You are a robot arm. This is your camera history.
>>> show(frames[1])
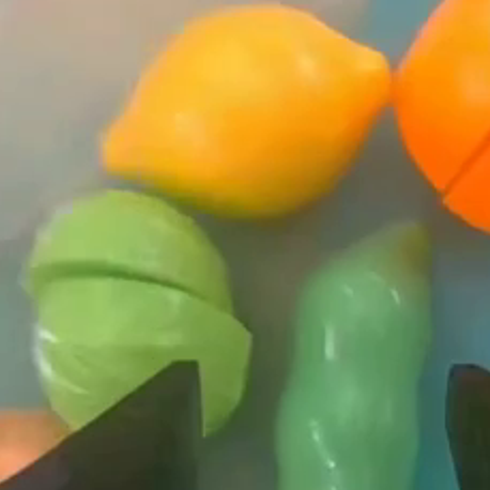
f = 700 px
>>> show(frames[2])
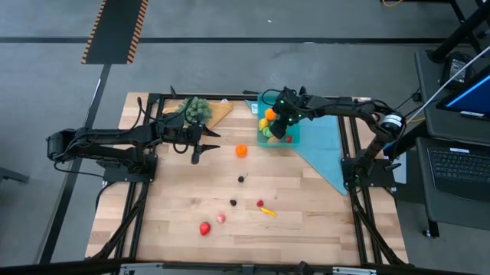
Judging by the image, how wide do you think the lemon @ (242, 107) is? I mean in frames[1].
1.8 inches
